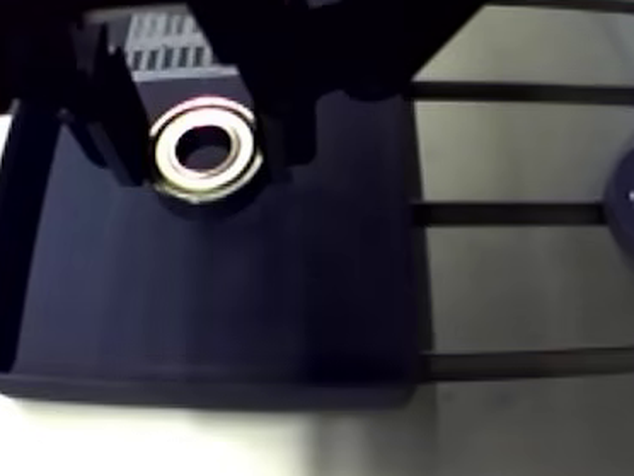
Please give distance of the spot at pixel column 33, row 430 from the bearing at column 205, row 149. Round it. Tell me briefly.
Just about 10 centimeters.

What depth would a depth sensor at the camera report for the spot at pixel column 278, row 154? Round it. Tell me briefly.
16 centimeters.

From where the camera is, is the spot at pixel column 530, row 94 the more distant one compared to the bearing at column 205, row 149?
Yes

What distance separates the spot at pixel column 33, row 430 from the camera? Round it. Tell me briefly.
18 centimeters or so.

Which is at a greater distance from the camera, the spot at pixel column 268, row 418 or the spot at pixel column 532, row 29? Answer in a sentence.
The spot at pixel column 532, row 29 is the farther one.

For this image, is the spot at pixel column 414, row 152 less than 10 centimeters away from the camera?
No

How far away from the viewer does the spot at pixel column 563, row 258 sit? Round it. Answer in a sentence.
The spot at pixel column 563, row 258 sits about 20 centimeters away.

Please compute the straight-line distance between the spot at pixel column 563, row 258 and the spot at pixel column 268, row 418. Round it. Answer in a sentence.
They're about 10 centimeters apart.

